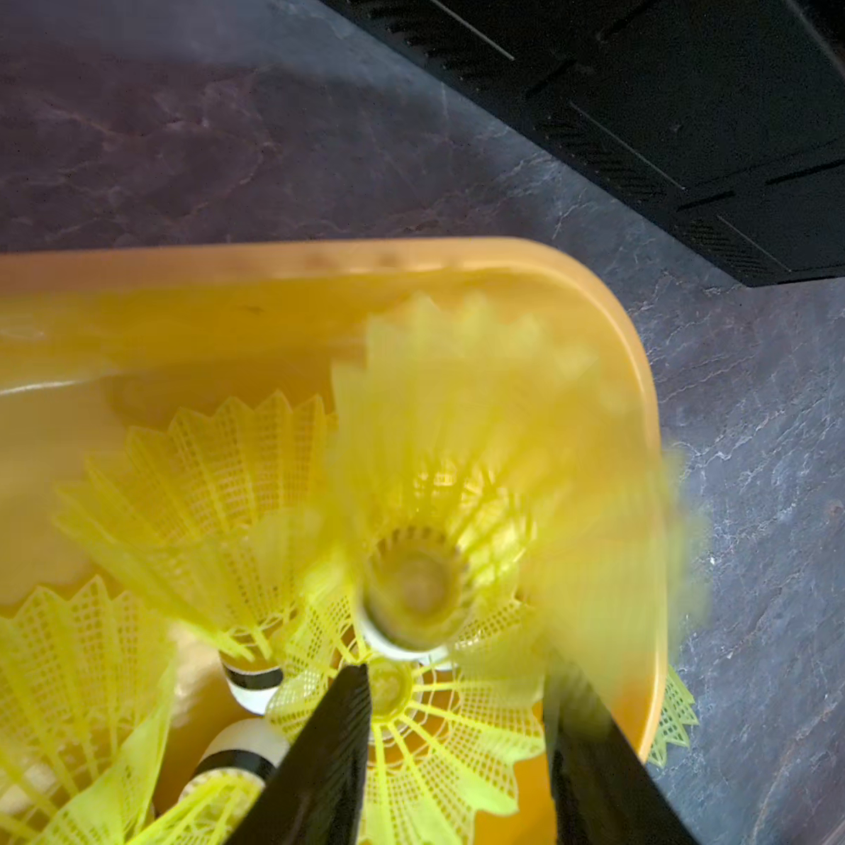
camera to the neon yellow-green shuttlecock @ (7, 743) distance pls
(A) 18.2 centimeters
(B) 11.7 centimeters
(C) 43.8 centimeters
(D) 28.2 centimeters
(B)
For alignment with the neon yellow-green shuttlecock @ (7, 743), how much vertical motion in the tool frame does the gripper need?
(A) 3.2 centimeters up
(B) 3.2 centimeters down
(B)
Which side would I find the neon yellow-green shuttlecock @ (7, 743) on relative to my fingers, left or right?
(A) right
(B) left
(B)
